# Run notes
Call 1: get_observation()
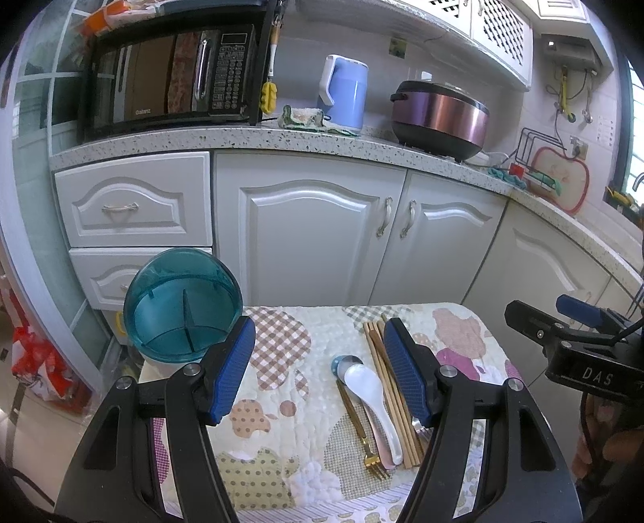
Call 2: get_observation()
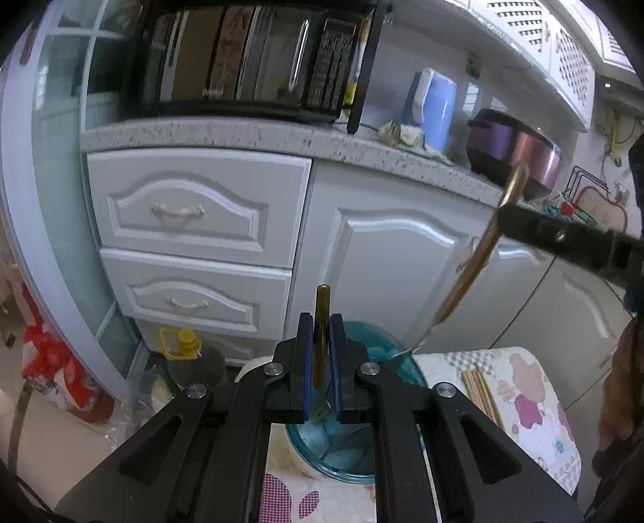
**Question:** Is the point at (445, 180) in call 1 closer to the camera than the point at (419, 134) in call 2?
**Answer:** no

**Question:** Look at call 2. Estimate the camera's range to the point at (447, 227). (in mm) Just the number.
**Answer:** 486

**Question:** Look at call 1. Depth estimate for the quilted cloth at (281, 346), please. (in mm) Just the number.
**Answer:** 328

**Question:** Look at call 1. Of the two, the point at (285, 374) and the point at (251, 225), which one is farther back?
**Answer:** point at (251, 225)

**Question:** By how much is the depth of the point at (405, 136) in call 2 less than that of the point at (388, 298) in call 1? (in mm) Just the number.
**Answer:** 348

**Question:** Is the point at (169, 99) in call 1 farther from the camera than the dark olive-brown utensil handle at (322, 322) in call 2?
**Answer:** yes

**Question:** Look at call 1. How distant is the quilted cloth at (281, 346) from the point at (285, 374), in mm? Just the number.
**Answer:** 47

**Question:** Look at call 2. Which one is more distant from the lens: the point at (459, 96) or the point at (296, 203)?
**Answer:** point at (459, 96)

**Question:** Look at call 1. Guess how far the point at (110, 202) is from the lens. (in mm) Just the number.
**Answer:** 405

